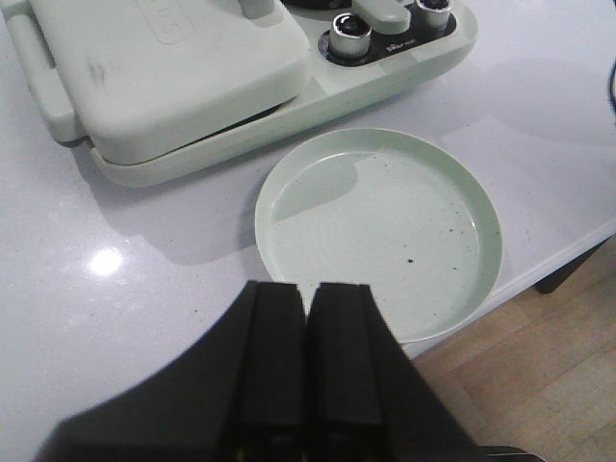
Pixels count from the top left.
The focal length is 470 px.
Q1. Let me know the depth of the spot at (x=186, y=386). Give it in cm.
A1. approx. 7.3 cm

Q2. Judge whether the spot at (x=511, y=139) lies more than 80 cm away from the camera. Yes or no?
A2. no

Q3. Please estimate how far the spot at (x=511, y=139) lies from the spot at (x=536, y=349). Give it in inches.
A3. approx. 33.9 in

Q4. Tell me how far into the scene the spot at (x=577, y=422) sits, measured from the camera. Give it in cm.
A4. approx. 104.1 cm

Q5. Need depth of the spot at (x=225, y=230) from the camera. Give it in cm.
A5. approx. 36.5 cm

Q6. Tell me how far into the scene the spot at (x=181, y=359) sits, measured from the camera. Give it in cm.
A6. approx. 8.0 cm

